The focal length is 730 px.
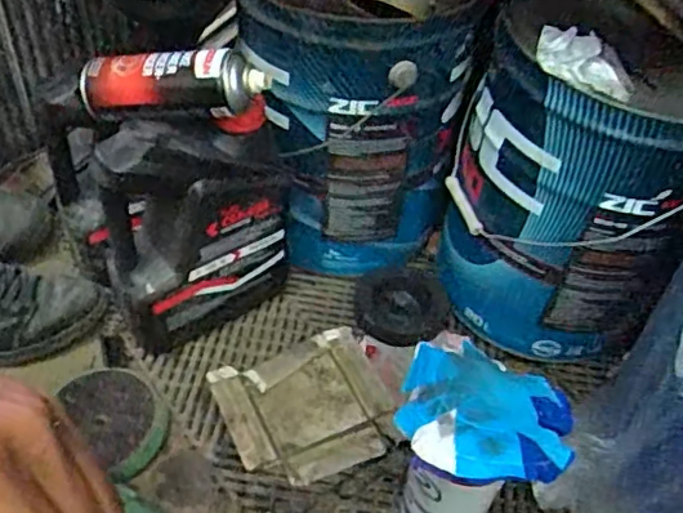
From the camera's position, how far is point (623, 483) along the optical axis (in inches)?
27.55

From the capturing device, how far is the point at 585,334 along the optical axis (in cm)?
85.8

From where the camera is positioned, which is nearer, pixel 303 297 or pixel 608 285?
pixel 608 285

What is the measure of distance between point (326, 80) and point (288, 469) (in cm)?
41.6

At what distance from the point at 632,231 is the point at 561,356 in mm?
230

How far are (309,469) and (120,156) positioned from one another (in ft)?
1.258

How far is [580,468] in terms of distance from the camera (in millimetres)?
728

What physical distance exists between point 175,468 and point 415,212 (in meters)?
0.420

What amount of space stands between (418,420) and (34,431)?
1.262 ft

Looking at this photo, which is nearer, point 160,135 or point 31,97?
point 160,135

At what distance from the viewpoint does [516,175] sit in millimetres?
746

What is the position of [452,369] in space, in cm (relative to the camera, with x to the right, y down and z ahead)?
(9.6, 9.7, 63.1)

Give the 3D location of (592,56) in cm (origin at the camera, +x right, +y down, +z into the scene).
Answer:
(23.3, -18.6, 67.6)

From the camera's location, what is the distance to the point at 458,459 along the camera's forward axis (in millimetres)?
567

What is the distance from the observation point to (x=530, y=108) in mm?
694

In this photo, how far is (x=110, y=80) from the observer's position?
0.733 meters

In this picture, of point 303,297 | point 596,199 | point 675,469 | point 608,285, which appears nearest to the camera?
point 675,469

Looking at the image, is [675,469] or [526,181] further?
[526,181]

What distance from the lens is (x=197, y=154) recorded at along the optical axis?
74.0cm

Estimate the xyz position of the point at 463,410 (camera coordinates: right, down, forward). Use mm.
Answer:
(98, 124, 588)

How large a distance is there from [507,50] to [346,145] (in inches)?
8.06

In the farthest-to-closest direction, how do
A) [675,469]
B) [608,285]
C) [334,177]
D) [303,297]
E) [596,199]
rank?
1. [303,297]
2. [334,177]
3. [608,285]
4. [596,199]
5. [675,469]

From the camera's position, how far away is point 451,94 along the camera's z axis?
32.82 inches
